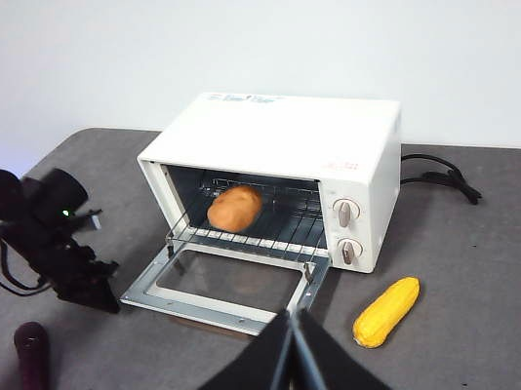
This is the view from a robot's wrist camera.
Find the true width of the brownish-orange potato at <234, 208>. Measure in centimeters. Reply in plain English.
Width-wise, the brownish-orange potato at <234, 208> comes in at 8.5 cm.
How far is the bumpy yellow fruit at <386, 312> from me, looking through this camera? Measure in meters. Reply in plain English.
The bumpy yellow fruit at <386, 312> has a depth from the camera of 0.600 m.
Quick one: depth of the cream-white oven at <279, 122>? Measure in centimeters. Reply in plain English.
Along the camera's viewing axis, the cream-white oven at <279, 122> is 68.0 cm out.
